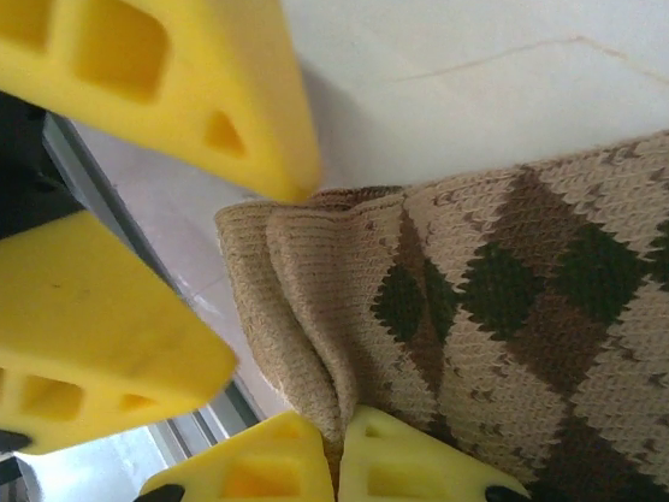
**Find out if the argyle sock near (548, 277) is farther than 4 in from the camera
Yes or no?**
No.

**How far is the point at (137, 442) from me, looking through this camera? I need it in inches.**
10 in.

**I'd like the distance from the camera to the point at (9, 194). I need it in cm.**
11 cm.

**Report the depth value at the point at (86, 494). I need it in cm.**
38 cm.

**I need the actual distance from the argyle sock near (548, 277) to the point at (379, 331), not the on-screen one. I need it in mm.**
34 mm.

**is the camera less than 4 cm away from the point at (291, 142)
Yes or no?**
No.

